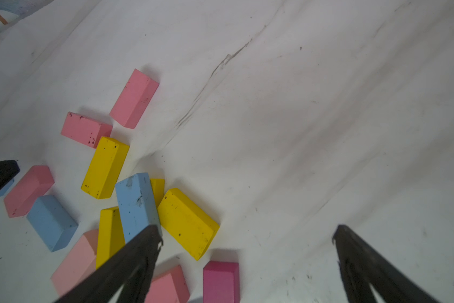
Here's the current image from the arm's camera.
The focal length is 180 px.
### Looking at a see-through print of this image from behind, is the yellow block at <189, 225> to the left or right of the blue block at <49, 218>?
left

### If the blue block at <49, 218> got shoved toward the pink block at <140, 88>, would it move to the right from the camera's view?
yes

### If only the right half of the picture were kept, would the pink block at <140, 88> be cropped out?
yes

